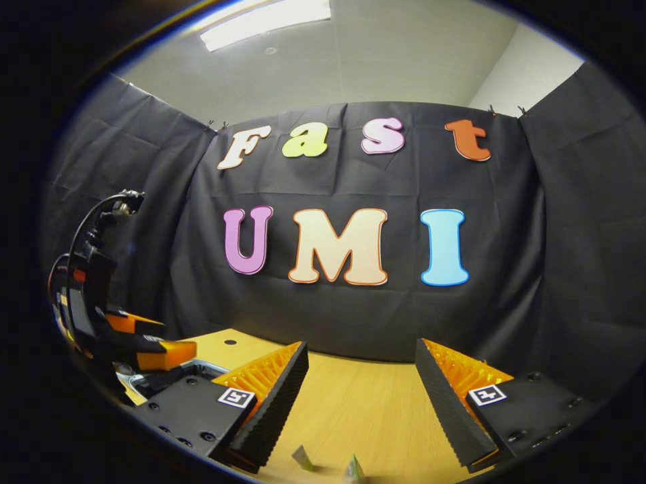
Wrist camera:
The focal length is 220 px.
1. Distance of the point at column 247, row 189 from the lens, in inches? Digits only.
38.2
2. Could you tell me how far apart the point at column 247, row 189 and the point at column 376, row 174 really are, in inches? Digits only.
23.6
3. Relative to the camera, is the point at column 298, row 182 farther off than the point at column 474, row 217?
yes
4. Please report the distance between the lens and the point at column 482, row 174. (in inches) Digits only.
26.0
